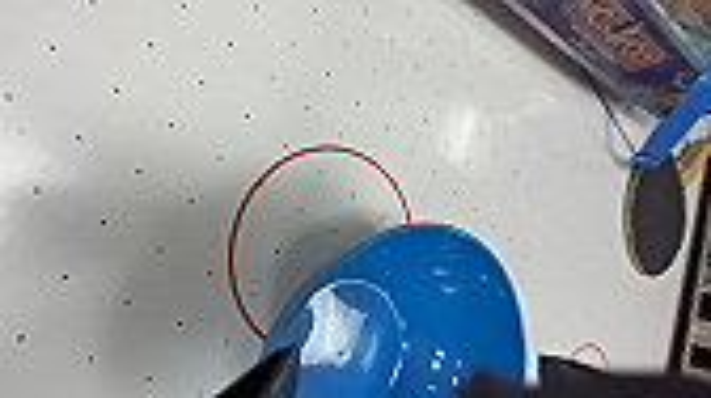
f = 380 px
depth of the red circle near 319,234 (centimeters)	21
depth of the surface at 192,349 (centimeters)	18
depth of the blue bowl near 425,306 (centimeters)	23
